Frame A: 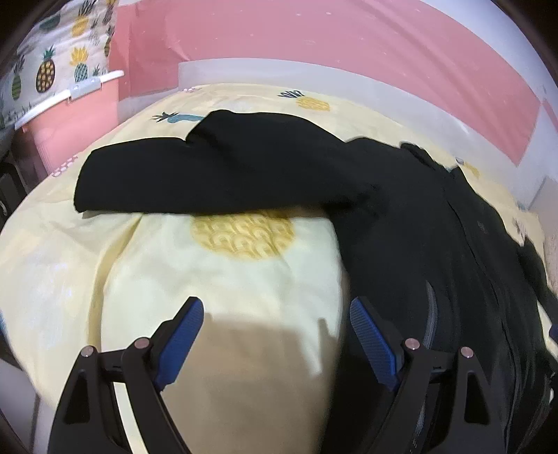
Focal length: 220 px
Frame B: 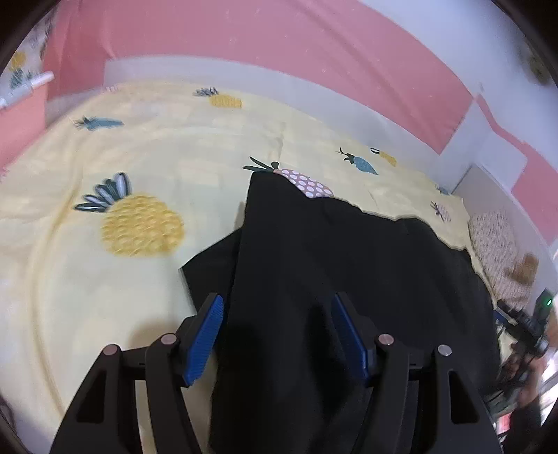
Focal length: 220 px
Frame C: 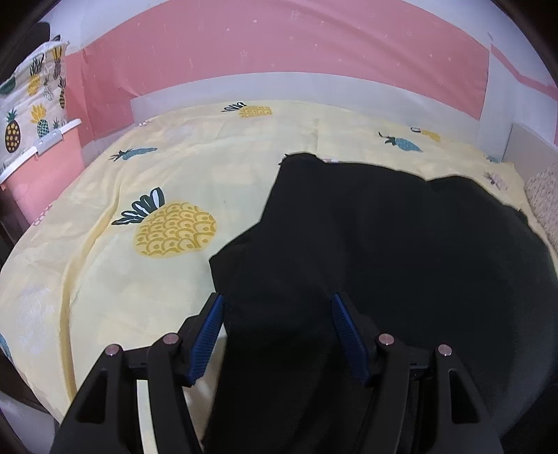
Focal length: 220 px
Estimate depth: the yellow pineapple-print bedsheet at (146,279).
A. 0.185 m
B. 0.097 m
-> A.
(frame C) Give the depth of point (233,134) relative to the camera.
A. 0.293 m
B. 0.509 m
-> B.
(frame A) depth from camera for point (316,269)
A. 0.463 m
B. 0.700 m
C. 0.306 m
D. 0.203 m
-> D.
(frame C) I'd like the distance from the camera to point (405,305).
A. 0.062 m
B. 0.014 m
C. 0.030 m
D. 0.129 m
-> D.
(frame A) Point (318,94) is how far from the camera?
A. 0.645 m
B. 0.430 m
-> A.
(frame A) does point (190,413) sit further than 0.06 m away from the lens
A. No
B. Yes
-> B.
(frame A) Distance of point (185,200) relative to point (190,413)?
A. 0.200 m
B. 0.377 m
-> A.
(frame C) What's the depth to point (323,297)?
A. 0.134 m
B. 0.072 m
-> A.
